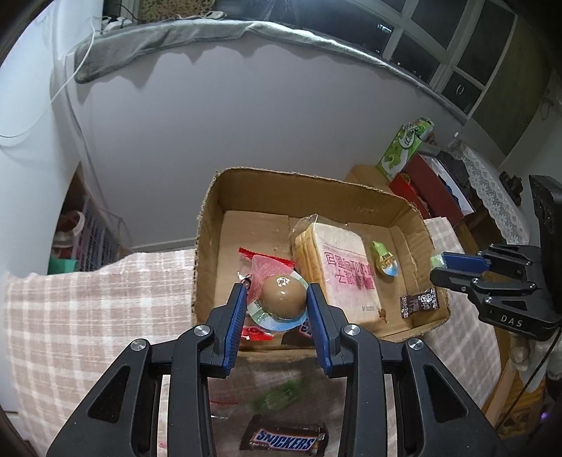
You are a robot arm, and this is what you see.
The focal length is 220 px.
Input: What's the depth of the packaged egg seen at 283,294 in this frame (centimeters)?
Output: About 11.1cm.
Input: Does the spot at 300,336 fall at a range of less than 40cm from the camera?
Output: yes
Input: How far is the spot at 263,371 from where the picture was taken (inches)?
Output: 6.6in or so.
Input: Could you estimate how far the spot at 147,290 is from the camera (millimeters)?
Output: About 181mm.
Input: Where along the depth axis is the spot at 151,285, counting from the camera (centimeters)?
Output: Depth: 18.5cm.
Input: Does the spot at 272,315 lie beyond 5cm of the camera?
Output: yes
